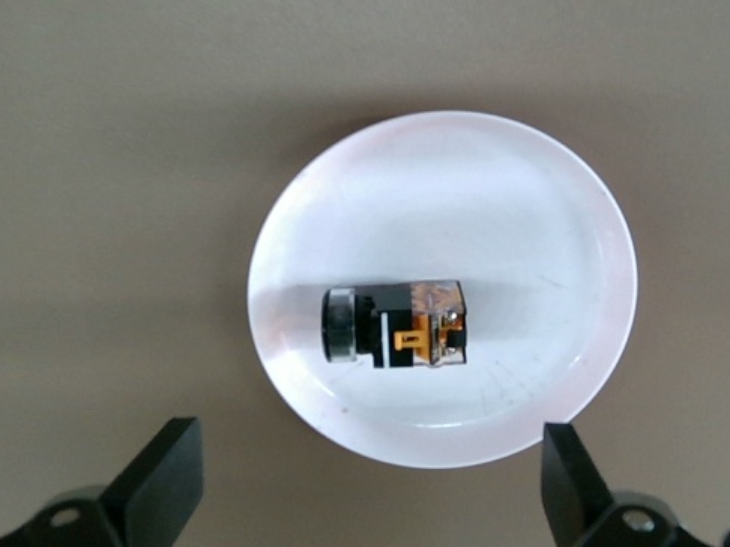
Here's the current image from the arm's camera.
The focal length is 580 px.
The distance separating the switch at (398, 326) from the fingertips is 10 centimeters.
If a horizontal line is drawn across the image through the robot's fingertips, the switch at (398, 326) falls above it.
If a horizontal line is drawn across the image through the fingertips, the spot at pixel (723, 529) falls below it.
